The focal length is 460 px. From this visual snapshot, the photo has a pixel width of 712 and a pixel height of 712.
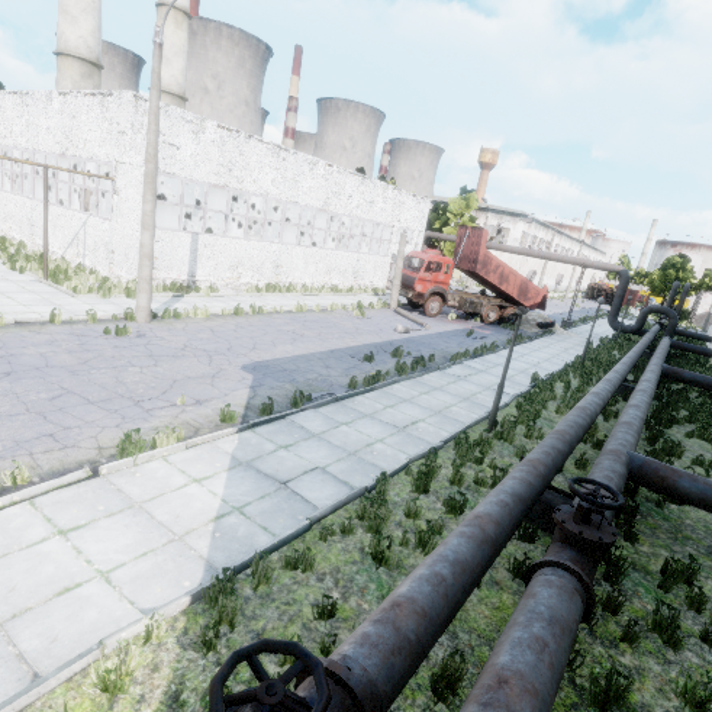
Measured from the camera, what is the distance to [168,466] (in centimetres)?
806

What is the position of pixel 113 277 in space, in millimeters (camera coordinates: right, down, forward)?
(-10911, -3537, 21549)

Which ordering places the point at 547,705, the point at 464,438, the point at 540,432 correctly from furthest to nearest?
the point at 540,432
the point at 464,438
the point at 547,705

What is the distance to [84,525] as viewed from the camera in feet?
20.8

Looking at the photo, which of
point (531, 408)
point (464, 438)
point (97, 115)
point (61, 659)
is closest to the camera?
point (61, 659)

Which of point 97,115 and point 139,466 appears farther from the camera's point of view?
point 97,115

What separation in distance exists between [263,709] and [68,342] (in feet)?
43.1

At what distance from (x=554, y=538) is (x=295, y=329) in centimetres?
1467

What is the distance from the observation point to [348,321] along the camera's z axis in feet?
75.5

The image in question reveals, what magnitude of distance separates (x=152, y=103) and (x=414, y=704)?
16371mm

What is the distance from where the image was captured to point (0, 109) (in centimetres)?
2634

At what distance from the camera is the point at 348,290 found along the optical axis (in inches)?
1281

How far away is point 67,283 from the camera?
747 inches

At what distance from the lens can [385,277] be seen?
38.0 metres

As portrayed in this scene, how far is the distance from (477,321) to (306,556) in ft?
84.5

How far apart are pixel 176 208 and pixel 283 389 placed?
21385mm

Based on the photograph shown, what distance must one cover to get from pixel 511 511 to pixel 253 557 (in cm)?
339

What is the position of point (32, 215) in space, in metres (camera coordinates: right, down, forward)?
(-17.18, -7.49, 25.60)

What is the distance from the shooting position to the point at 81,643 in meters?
4.67

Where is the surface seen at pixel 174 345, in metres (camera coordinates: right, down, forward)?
(-5.51, -0.30, 14.46)

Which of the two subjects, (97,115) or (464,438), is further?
(97,115)

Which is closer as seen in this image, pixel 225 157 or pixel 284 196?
pixel 225 157

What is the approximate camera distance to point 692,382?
18.9 meters
